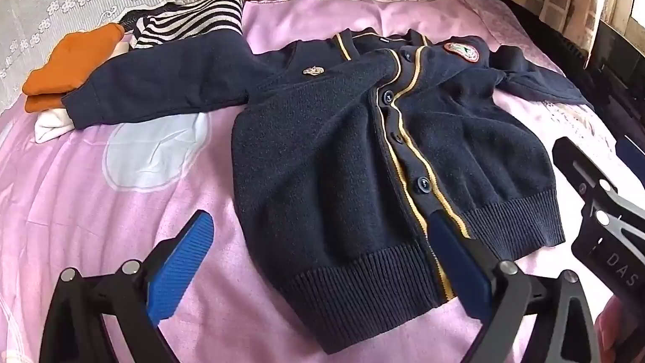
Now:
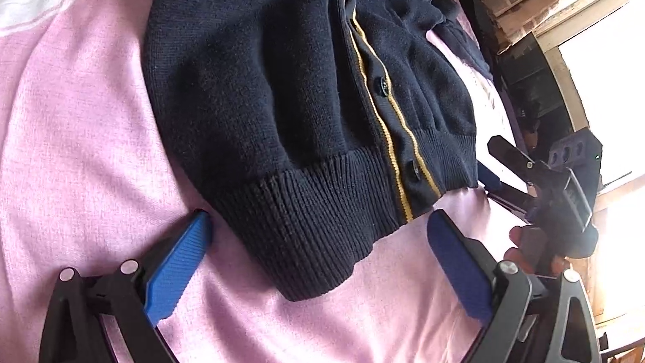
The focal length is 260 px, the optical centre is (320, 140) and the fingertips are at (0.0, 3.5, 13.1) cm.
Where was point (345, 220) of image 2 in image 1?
[372, 300]
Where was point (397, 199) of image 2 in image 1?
[437, 282]
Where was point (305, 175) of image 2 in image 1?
[341, 270]
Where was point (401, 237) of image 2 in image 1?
[445, 315]
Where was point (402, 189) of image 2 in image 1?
[442, 272]
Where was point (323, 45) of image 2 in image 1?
[355, 172]
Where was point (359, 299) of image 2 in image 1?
out of view
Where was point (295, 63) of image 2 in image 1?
[334, 193]
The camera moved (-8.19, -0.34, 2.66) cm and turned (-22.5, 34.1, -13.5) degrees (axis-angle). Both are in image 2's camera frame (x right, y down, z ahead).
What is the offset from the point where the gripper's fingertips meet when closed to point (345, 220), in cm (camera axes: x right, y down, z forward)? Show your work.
Match in image 1: (372, 300)
Lens distortion: significant, but it mostly cancels in the depth
With the camera's turn undone = (372, 300) rotated by (22.5, -34.1, 13.5) degrees = (188, 177)
Disparity in x = 188 - 345 = -157 px
Pixels from centre = 188 - 320 = -132 px
Depth = (focal length * move right - pixels from centre * move ahead) / disparity = (260 * (-8.19) - (-132) * 2.66) / (-157) = (-2129.4 - (-351.12)) / (-157) = -1778.28 / (-157) = 11.3 cm
Right of the camera = (x - centre x) * depth / focal length = (345 - 320) * 11.3 / 260 = 1.1 cm
Down from the camera = (y - centre y) * depth / focal length = (220 - 140) * 11.3 / 260 = 3.5 cm
Offset = (right, down, depth) - fingertips = (1.1, 3.5, 11.3) - (0.0, 3.5, 13.1) = (1.1, 0.0, -1.8) cm
Would closing now pinch that exact spot? yes
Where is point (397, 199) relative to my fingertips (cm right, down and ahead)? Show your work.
Match in image 1: (437, 282)
Lens distortion: too large to triangulate
Depth: about 14.4 cm
Right of the camera: about 4.5 cm
Down from the camera: about 3.4 cm
Offset = (right, down, depth) - fingertips = (4.5, 3.4, 14.4) - (0.0, 3.5, 13.1) = (4.5, -0.1, 1.3) cm
Would closing now pinch that exact spot? maybe
